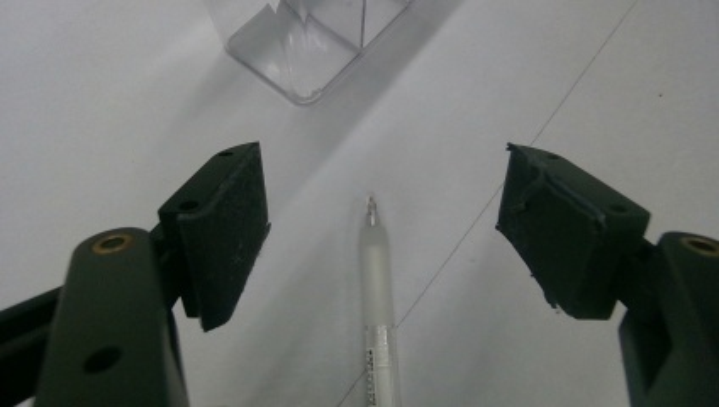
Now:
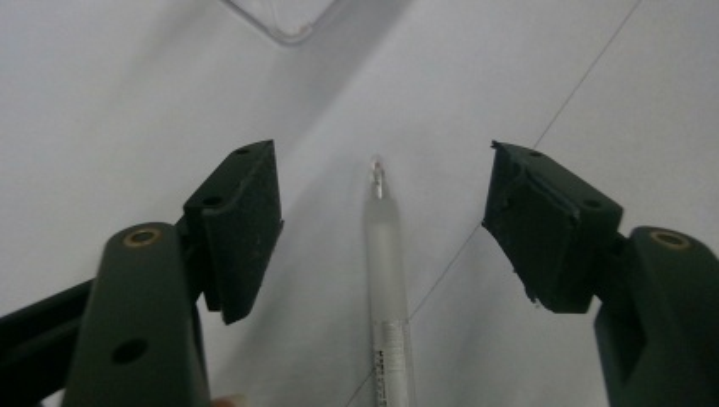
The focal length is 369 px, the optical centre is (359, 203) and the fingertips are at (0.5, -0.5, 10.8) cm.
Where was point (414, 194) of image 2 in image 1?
[401, 224]
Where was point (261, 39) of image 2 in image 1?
[281, 101]
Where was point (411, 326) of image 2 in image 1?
[397, 331]
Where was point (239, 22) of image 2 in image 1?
[264, 88]
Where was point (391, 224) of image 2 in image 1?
[382, 246]
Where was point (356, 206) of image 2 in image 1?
[353, 232]
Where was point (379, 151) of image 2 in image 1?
[372, 189]
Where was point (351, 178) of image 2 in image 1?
[348, 211]
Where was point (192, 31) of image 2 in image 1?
[226, 94]
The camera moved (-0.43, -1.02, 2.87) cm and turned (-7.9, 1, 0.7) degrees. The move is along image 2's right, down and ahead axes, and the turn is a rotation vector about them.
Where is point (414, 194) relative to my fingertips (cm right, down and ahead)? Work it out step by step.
Match in image 1: (401, 224)
Lens distortion: small
Corrected for the turn = (401, 224) rotated by (7.9, -1, -0.7) degrees = (394, 173)
Disparity in y = 173 - 194 = -21 px
Pixels from centre = 173 - 203 = -30 px
Depth = (focal length × move down - pixels from centre × move ahead) / disparity = (369 × (-1.02) - (-30) × 2.87) / (-21) = (-376.38 - (-86.1)) / (-21) = -290.28 / (-21) = 13.8 cm
Right of the camera = (x - centre x) × depth / focal length = (414 - 359) × 13.8 / 369 = 2.1 cm
Down from the camera = (y - centre y) × depth / focal length = (194 - 203) × 13.8 / 369 = -0.3 cm
From the fingertips = (right, down, depth) - fingertips = (2.1, -0.3, 13.8) - (0.5, -0.5, 10.8) = (1.6, 0.2, 3.0) cm
Between the fingers? no
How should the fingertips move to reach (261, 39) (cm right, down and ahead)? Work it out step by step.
Match in image 1: (281, 101)
Lens distortion: small
Corrected for the turn = (281, 101) rotated by (7.9, -1, -0.7) degrees = (269, 44)
Disparity in x = 269 - 261 = 8 px, too small to triangulate
Estimated depth ≈ 14.1 cm
Right of the camera = (x - centre x) × depth / focal length = (261 - 359) × 14.1 / 369 = -3.7 cm
Down from the camera = (y - centre y) × depth / focal length = (39 - 203) × 14.1 / 369 = -6.3 cm
From the fingertips = (right, down, depth) - fingertips = (-3.7, -6.3, 14.1) - (0.5, -0.5, 10.8) = (-4.2, -5.8, 3.3) cm
Between the fingers? no
